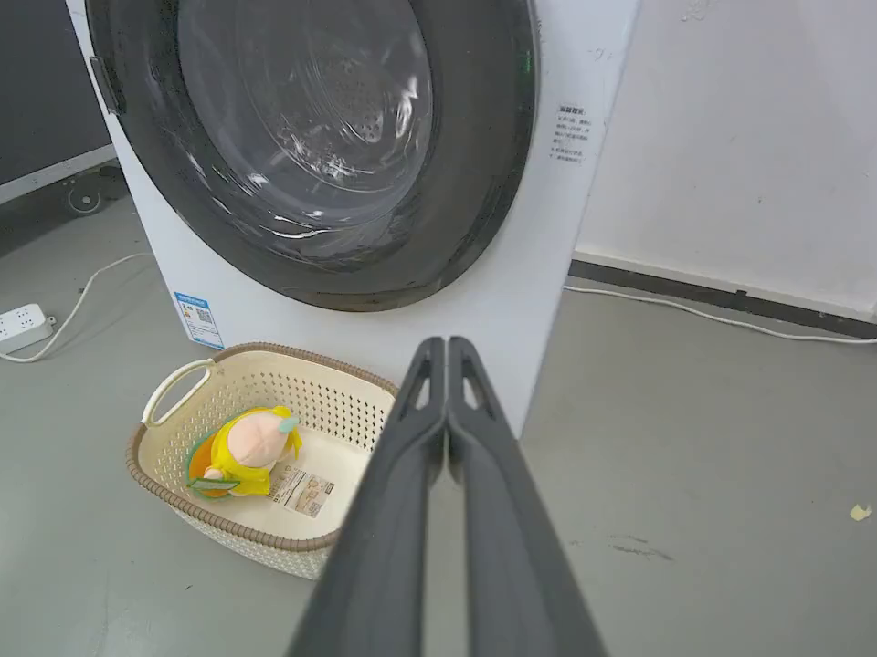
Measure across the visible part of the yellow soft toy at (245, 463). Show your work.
Physical size ≈ 9.9 cm
Edges: (243, 414), (247, 495)
Apparent size = √((247 - 243)² + (495 - 414)²) = 81 px
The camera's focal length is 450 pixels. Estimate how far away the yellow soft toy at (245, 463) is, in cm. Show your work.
Depth = focal length · physical size / apparent size = 450 · 9.9 / 81 = 55.0 cm
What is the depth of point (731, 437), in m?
0.734
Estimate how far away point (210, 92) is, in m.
0.520
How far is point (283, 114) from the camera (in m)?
0.526
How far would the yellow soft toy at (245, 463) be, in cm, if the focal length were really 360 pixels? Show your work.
Depth = focal length · physical size / apparent size = 360 · 9.9 / 81 = 44.0 cm
